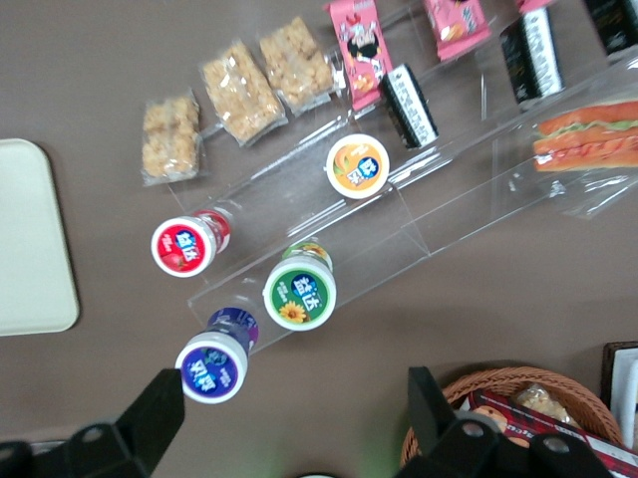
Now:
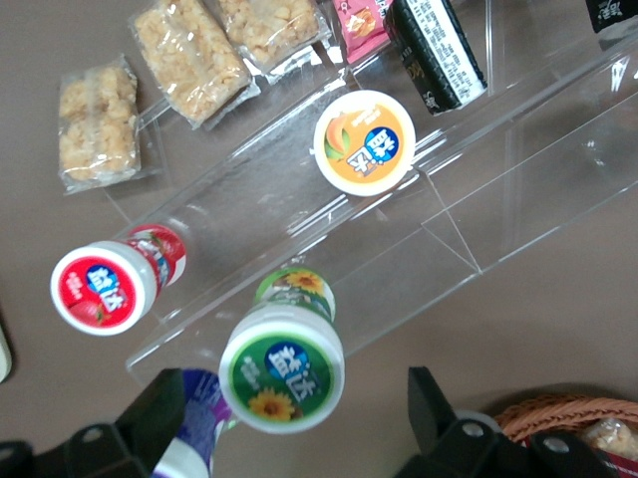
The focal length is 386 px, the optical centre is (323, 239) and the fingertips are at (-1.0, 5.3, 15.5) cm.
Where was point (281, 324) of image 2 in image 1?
[303, 264]
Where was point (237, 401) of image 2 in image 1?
[273, 308]
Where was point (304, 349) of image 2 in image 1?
[314, 279]
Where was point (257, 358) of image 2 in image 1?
[287, 283]
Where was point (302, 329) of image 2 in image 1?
[314, 267]
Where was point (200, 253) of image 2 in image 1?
[239, 233]
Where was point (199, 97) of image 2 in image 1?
[247, 124]
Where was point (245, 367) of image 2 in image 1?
[280, 288]
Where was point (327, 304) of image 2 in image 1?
[328, 264]
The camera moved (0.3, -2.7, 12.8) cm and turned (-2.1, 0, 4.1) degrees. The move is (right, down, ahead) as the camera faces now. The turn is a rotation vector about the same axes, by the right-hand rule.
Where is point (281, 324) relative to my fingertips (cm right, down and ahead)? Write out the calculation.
Match in image 1: (303, 264)
Lens distortion: small
Corrected for the turn = (303, 264) rotated by (2.1, 0, -4.1) degrees = (304, 251)
Parallax in y = 251 - 324 = -73 px
Pixels from centre = 251 - 239 = 12 px
Depth = (focal length * move down - pixels from centre * move ahead) / parallax = (386 * (-2.7) - 12 * 12.8) / (-73) = (-1042.2 - 153.6) / (-73) = -1195.8 / (-73) = 16.4 cm
Right of the camera = (x - centre x) * depth / focal length = (281 - 323) * 16.4 / 386 = -1.8 cm
Down from the camera = (y - centre y) * depth / focal length = (324 - 239) * 16.4 / 386 = 3.6 cm
From the fingertips = (right, down, depth) - fingertips = (-1.8, 3.6, 16.4) - (-1.0, 5.3, 15.5) = (-0.8, -1.7, 0.9) cm
Between the fingers? maybe
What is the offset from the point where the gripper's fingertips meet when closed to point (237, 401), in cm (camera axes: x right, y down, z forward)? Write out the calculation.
Match in image 1: (273, 308)
Lens distortion: small
Corrected for the turn = (273, 308) rotated by (2.1, 0, -4.1) degrees = (278, 297)
Parallax in y = 297 - 401 = -104 px
Pixels from centre = 297 - 239 = 58 px
Depth = (focal length * move down - pixels from centre * move ahead) / parallax = (386 * (-2.7) - 58 * 12.8) / (-104) = (-1042.2 - 742.4) / (-104) = -1784.6 / (-104) = 17.2 cm
Right of the camera = (x - centre x) * depth / focal length = (237 - 323) * 17.2 / 386 = -3.8 cm
Down from the camera = (y - centre y) * depth / focal length = (401 - 239) * 17.2 / 386 = 7.2 cm
From the fingertips = (right, down, depth) - fingertips = (-3.8, 7.2, 17.2) - (-1.0, 5.3, 15.5) = (-2.8, 1.9, 1.7) cm
Between the fingers? no
